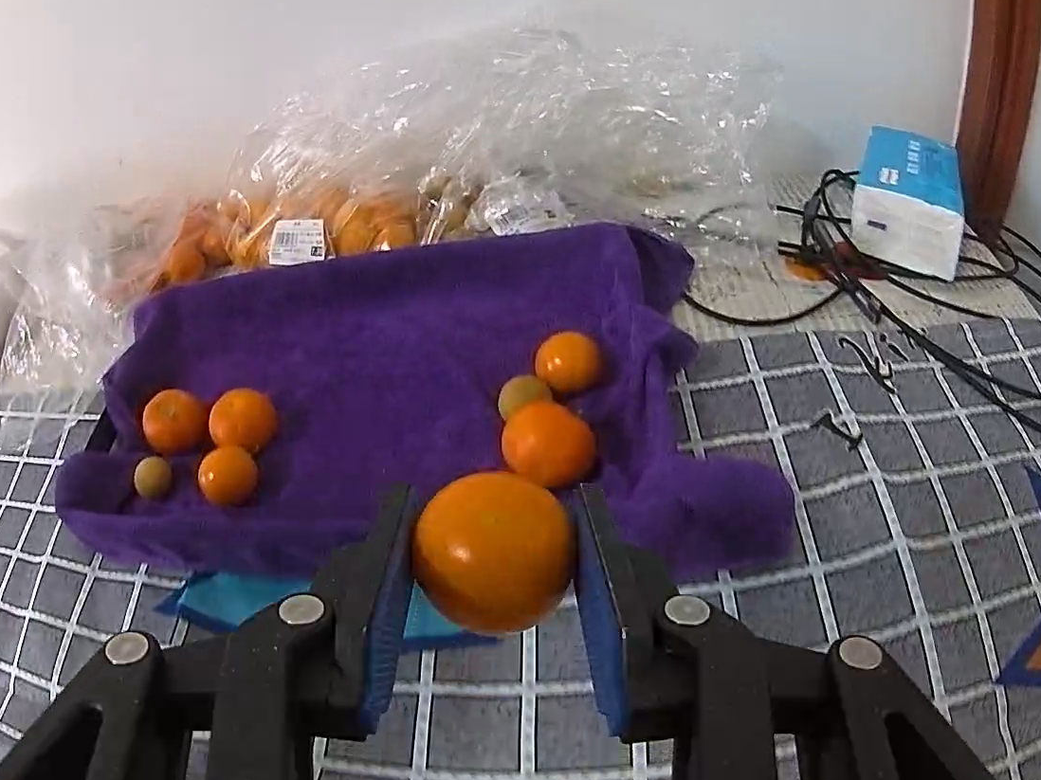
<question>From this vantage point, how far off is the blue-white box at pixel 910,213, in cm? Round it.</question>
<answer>Looks like 32 centimetres.</answer>
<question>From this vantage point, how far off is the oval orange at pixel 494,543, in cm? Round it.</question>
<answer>Looks like 10 centimetres.</answer>
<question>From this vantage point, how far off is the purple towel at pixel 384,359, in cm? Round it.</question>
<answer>Looks like 35 centimetres.</answer>
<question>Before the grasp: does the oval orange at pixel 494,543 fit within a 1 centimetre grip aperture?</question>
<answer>No</answer>
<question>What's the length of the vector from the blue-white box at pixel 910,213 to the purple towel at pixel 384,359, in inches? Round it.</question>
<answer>Straight line: 15 inches.</answer>
